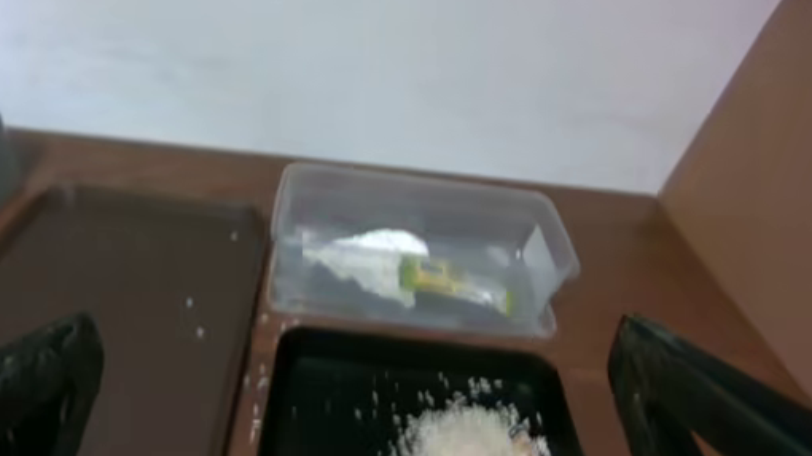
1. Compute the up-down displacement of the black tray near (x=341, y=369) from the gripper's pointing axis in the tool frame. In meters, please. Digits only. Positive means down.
0.319
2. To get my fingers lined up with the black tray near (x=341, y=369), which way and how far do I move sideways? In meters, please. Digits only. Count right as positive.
-0.009
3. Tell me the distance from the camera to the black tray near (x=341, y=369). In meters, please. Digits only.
0.507
